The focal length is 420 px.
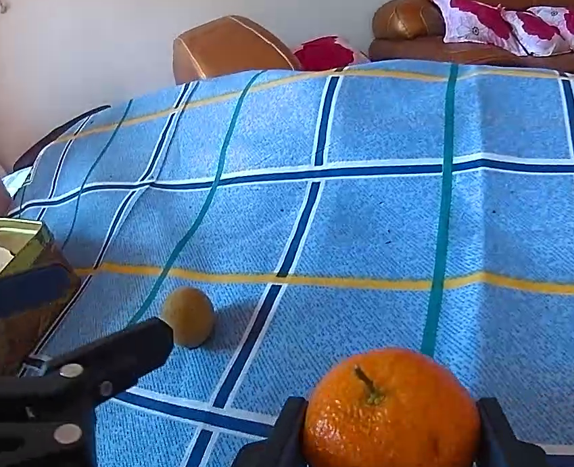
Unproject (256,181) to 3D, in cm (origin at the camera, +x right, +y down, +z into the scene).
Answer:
(-2.1, -3.4, 27.3)

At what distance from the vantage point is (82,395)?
0.335 feet

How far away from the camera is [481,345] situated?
14.1cm

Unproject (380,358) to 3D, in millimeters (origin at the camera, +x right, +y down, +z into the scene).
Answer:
(24, 32, 101)

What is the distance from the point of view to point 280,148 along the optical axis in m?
0.274

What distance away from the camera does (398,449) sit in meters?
0.080

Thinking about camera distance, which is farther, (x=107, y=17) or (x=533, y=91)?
(x=107, y=17)

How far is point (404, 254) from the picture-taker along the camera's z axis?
0.649 ft

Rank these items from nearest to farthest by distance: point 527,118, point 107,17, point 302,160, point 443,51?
point 527,118 < point 302,160 < point 443,51 < point 107,17

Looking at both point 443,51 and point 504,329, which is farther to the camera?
point 443,51

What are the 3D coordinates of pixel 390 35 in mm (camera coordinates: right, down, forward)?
(542, -1202, 2238)

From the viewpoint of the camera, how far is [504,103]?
0.222m

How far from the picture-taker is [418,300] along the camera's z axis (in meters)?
0.174

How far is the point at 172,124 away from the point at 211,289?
7.36 inches

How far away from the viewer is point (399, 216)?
215 mm

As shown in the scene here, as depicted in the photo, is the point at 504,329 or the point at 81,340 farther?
the point at 81,340

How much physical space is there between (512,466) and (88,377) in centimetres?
11.4

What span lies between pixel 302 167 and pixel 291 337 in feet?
0.398

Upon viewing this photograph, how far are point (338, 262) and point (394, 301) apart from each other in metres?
0.040

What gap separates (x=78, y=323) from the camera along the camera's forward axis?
0.773 ft

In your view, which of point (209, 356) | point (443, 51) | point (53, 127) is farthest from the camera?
point (53, 127)

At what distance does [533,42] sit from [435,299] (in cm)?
236.7

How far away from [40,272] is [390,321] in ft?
0.550
